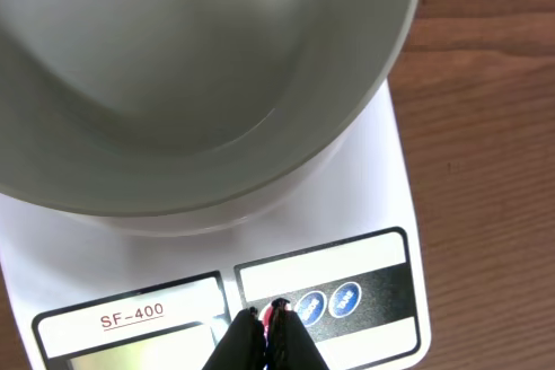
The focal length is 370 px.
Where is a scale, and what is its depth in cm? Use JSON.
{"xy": [129, 298], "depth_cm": 13.1}
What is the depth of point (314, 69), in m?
0.111
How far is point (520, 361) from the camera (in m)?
0.173
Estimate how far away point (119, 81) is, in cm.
11.8
